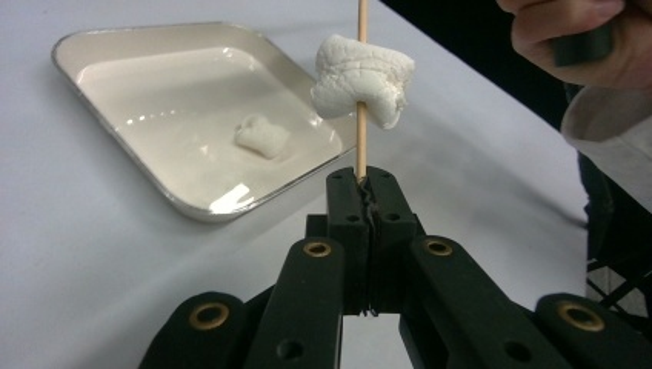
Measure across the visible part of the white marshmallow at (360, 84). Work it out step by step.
Real span ≈ 3.9 cm
Edge pixels: (317, 73), (403, 95)
Span in the image = √((403 − 317)² + (95 − 73)²) = 89 px
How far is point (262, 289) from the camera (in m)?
0.160
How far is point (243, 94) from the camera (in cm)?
24.6
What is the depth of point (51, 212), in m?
0.144
